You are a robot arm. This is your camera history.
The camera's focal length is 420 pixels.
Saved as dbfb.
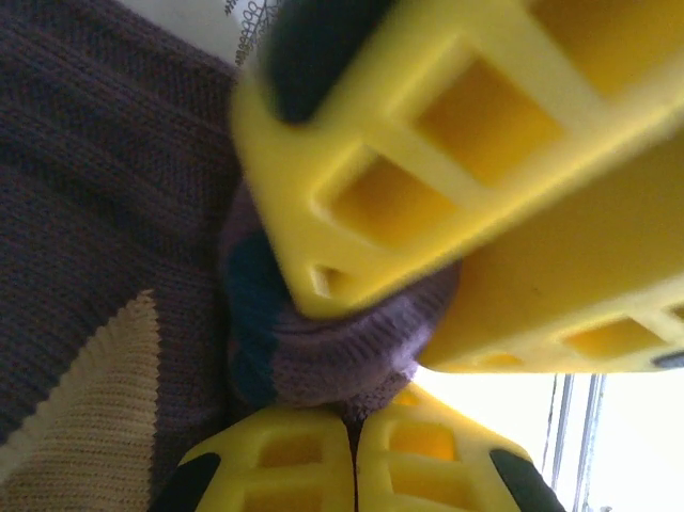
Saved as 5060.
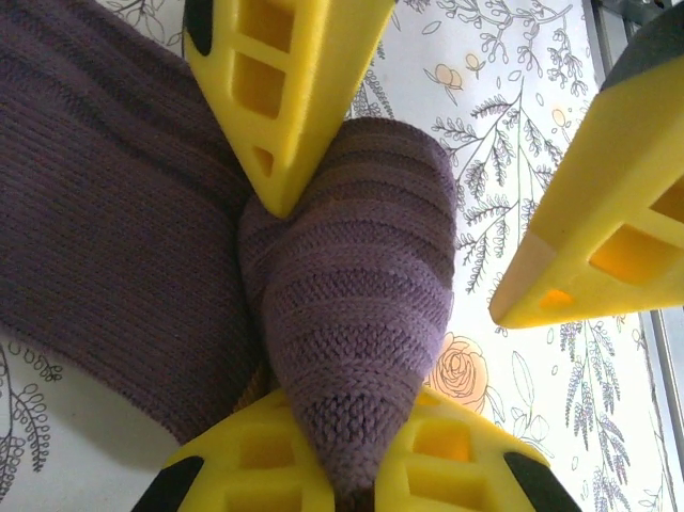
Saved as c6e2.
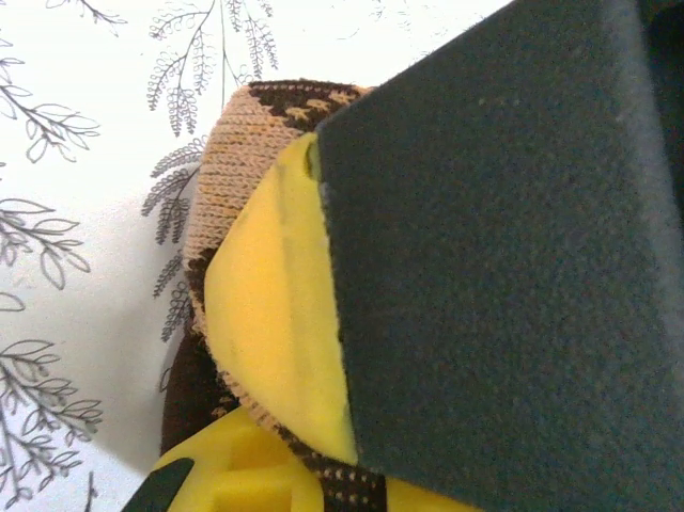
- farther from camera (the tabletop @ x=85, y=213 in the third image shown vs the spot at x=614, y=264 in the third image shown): the tabletop @ x=85, y=213 in the third image shown
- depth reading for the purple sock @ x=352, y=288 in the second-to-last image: 75 mm
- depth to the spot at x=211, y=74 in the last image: 108 mm
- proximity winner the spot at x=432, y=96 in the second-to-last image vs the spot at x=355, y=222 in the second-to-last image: the spot at x=355, y=222 in the second-to-last image
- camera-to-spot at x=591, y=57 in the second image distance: 226 mm
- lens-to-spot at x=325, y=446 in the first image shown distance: 65 mm
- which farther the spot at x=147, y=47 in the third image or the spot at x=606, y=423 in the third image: the spot at x=147, y=47 in the third image
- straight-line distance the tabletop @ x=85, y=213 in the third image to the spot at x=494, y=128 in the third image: 85 mm
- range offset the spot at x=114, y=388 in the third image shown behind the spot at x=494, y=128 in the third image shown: 47 mm
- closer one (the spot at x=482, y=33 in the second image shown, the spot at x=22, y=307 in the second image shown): the spot at x=22, y=307 in the second image shown
